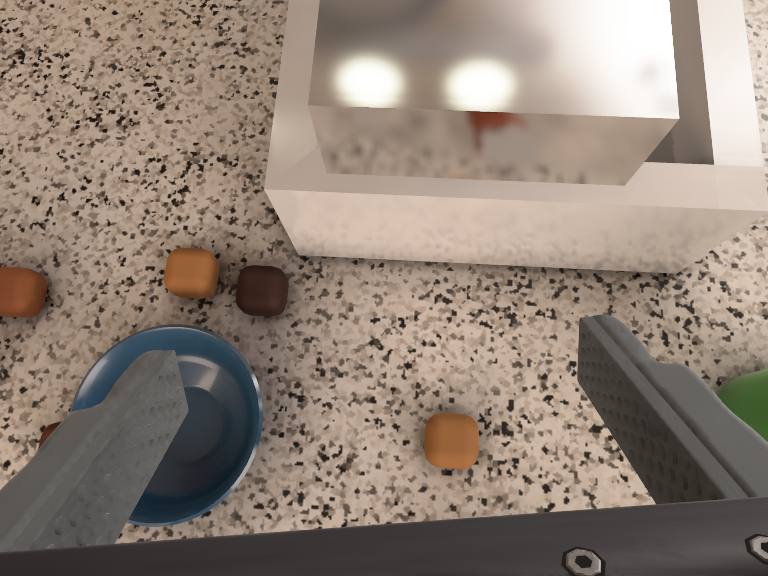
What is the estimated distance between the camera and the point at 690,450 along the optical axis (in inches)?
4.02

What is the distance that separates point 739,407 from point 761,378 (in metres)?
0.021

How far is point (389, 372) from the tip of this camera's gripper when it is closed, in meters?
0.229

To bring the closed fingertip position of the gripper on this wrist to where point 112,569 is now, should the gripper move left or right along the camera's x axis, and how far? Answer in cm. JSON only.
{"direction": "left", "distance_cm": 3.1}

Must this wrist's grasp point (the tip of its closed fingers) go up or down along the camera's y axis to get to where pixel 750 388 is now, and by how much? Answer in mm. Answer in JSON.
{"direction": "down", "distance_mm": 37}

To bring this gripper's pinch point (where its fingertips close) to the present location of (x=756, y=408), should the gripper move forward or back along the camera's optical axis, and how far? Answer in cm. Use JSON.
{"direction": "forward", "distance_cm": 15.9}

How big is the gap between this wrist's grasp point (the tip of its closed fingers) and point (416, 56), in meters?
0.087

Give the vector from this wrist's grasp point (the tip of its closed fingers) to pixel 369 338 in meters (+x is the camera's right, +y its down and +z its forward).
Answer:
(-0.008, 0.013, 0.233)

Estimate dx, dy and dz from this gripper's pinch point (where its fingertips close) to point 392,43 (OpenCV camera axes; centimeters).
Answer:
(0.4, -9.1, 0.2)

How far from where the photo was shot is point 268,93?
0.452m

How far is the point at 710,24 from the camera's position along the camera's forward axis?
0.327 meters

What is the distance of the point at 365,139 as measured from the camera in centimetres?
17.5

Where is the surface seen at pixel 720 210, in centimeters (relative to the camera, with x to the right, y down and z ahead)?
(17.2, -4.0, 29.8)

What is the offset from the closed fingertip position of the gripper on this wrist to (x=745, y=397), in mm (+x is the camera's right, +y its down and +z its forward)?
(211, 42, 173)

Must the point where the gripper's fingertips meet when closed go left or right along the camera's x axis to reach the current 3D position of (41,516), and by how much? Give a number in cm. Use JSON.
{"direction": "left", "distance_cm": 5.8}

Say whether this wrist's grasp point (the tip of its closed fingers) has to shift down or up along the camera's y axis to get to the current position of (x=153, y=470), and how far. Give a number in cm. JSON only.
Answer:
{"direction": "down", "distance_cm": 2.3}

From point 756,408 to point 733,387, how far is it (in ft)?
0.126

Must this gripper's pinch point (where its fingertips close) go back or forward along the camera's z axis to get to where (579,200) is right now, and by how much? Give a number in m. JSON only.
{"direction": "forward", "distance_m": 0.137}

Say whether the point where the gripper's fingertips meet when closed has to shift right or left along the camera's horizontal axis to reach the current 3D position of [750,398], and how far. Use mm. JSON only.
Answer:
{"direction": "right", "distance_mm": 210}
